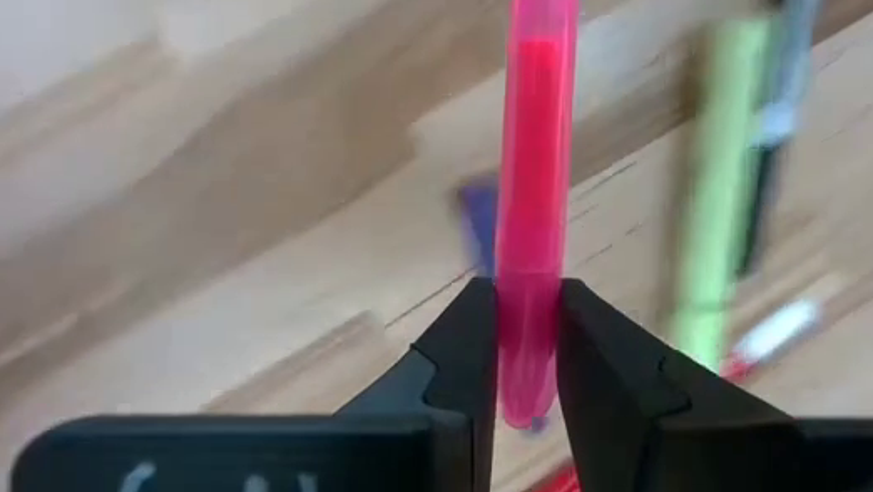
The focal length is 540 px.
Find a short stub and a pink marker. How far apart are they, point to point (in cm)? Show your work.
Short stub: pixel (522, 400), depth ≈ 9.9 cm
Pink marker: pixel (536, 126), depth ≈ 8.7 cm
Difference in the image plane ≈ 4.8 cm
Depth difference = 9.9 - 8.7 = 1.2 cm
Total distance = √(difference in the image plane² + depth difference²) = √(4.8² + 1.2²) = 4.9 cm
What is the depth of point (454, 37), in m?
0.163
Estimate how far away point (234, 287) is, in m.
0.164
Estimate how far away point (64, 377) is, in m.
0.160
